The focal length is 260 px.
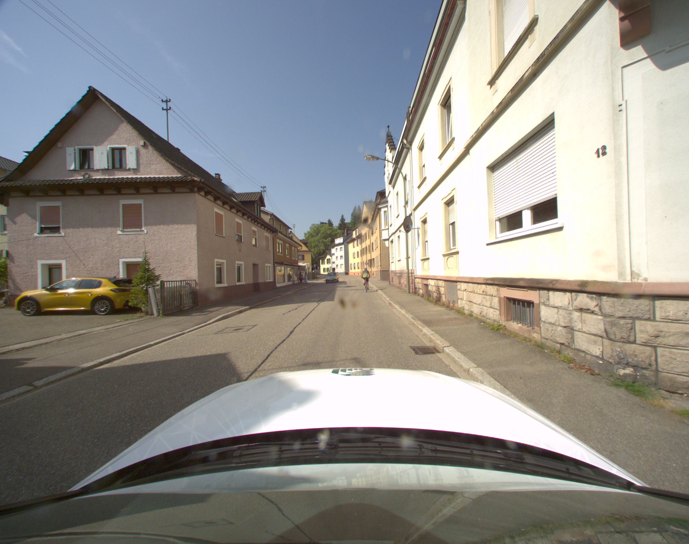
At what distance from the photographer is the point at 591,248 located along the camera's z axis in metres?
3.42

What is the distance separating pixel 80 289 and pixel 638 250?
15.1m

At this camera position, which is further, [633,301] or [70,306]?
[70,306]

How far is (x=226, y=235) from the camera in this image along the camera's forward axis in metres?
14.7

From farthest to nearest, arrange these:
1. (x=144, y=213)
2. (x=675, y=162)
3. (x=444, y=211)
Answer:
(x=144, y=213) → (x=444, y=211) → (x=675, y=162)

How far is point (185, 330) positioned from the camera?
7.91m

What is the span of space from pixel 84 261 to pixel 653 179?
17846mm

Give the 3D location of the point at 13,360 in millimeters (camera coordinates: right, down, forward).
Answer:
(-6414, 1695, 4930)

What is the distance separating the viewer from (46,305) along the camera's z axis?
968cm

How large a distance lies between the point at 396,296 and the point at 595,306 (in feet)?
34.1

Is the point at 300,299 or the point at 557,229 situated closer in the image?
the point at 557,229

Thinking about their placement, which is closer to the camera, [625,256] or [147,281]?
[625,256]

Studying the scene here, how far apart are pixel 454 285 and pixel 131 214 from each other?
1417 cm

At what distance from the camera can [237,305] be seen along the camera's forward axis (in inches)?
496

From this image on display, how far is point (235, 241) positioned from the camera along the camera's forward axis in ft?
52.0

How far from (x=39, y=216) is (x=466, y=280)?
18203 mm

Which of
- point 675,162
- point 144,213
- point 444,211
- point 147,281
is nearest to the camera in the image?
point 675,162

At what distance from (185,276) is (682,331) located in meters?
14.3

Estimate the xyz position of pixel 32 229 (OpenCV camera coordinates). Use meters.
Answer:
(-14.38, -1.84, 11.72)

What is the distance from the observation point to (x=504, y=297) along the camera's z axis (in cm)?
547

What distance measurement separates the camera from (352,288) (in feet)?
71.9

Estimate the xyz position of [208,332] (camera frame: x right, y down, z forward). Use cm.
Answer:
(-406, 176, 742)

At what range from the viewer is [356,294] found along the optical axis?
1600 centimetres
